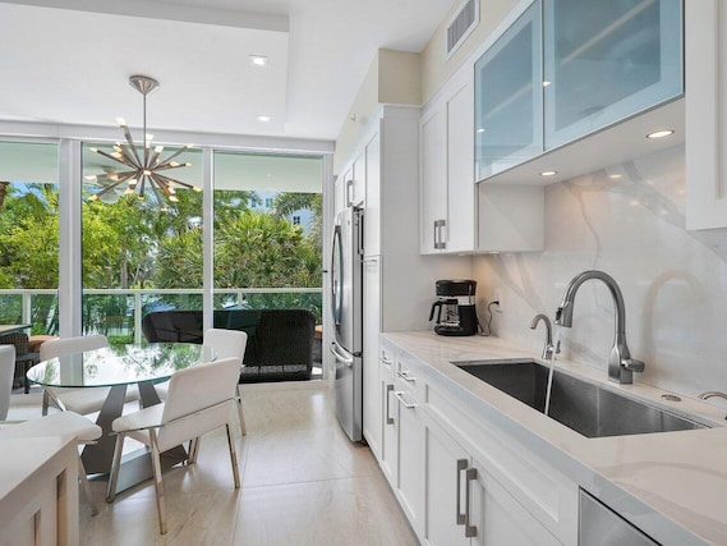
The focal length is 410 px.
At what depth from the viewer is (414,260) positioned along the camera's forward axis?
262cm

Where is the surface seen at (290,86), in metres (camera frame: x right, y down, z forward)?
(-0.58, -1.49, 3.24)

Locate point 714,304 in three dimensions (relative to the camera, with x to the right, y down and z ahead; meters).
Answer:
(1.01, 0.09, 1.23)

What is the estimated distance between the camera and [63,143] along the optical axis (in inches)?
157

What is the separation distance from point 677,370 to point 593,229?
61 centimetres

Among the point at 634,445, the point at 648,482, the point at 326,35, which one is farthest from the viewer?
the point at 326,35

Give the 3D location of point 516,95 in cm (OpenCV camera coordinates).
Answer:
(60, -69, 163)

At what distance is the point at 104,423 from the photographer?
251 cm

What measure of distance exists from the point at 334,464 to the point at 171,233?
2.99m

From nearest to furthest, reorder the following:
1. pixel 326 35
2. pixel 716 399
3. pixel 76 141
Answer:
pixel 716 399 → pixel 326 35 → pixel 76 141

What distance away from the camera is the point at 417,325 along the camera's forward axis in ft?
8.58

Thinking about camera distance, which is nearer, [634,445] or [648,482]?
[648,482]

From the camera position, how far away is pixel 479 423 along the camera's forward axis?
127 centimetres

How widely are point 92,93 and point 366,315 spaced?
2711 mm

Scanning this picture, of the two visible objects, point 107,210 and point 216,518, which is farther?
point 107,210

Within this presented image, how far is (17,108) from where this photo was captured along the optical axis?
342 cm

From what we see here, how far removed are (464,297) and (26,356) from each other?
4.24 m

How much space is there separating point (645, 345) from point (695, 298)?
249 mm

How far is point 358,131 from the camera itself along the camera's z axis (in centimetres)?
324

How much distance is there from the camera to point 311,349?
4.34 meters

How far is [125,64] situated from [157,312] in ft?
8.21

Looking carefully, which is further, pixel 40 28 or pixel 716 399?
pixel 40 28

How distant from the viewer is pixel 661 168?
1399 mm
